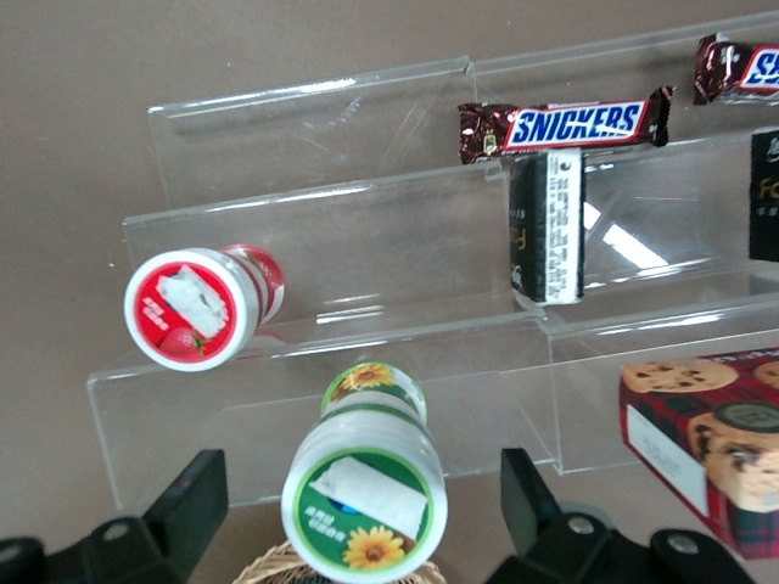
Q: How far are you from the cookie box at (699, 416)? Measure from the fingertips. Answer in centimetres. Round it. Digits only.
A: 13
